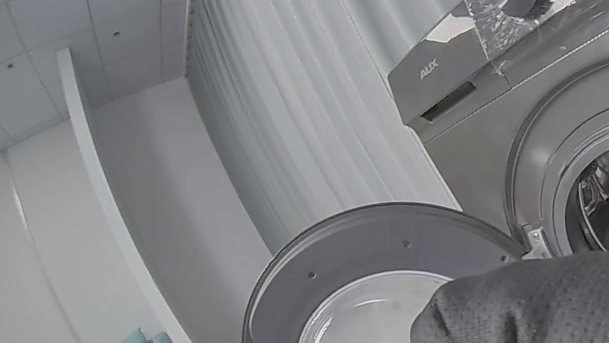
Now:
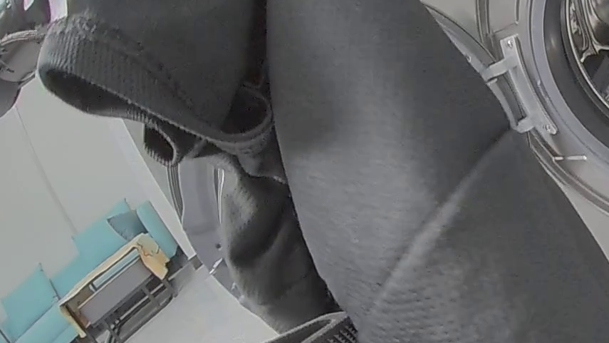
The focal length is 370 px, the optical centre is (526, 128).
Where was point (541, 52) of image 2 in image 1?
[564, 239]
